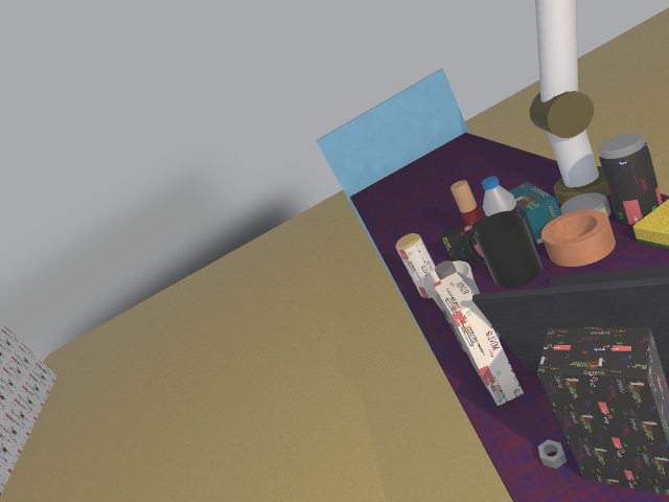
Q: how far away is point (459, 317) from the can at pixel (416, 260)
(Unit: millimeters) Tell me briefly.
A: ~324 millimetres
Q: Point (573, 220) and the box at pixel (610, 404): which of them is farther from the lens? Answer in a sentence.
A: I'd go with point (573, 220).
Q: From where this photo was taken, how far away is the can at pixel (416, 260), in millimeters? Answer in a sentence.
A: It's about 887 millimetres away.
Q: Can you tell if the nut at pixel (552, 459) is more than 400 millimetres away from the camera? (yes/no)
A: yes
